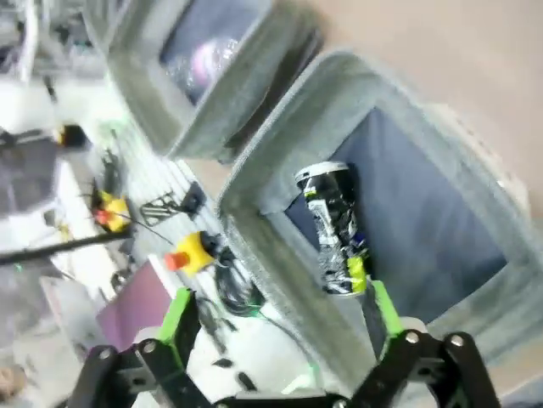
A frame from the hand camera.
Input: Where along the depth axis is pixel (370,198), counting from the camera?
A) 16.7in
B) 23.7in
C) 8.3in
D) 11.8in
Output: D) 11.8in
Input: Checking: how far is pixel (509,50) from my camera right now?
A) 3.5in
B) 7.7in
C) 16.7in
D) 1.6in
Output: B) 7.7in
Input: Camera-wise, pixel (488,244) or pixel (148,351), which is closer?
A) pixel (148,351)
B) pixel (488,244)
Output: A) pixel (148,351)
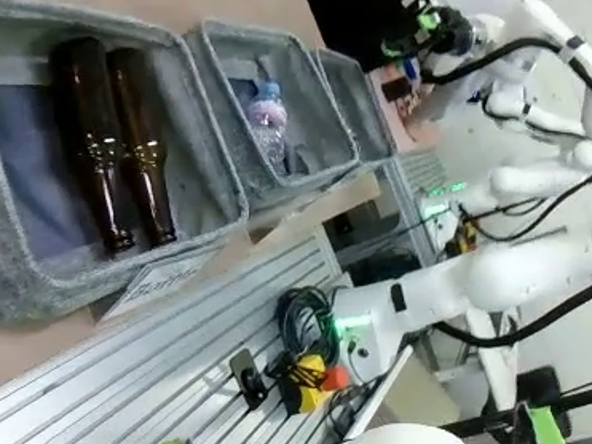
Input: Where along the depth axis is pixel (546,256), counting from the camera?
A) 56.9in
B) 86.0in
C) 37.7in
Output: C) 37.7in
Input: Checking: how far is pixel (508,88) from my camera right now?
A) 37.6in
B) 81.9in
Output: B) 81.9in
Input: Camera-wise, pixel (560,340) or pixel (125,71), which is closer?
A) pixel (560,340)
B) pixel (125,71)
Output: B) pixel (125,71)
